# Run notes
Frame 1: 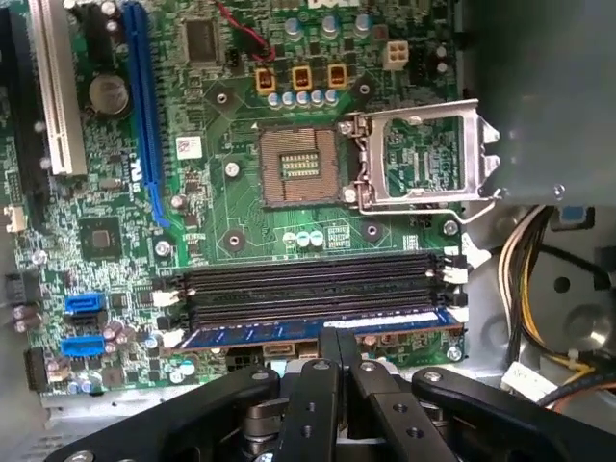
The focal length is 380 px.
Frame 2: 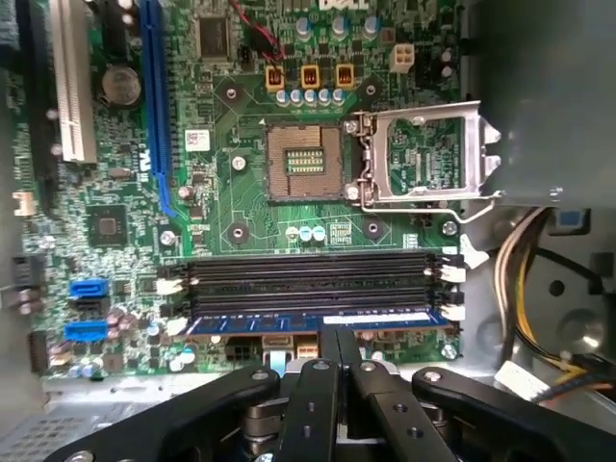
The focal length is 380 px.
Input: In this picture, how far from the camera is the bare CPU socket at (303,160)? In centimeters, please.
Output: 20.6 cm
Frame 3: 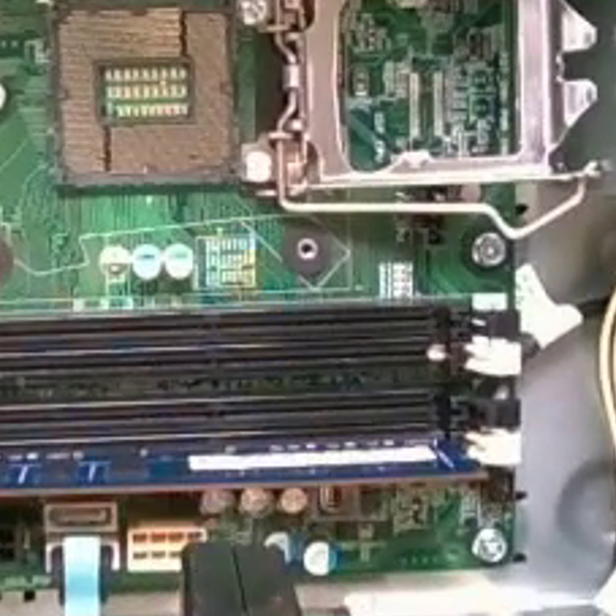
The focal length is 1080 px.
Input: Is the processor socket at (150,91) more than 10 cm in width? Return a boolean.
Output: False
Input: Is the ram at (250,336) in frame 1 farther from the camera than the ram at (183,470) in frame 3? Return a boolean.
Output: False
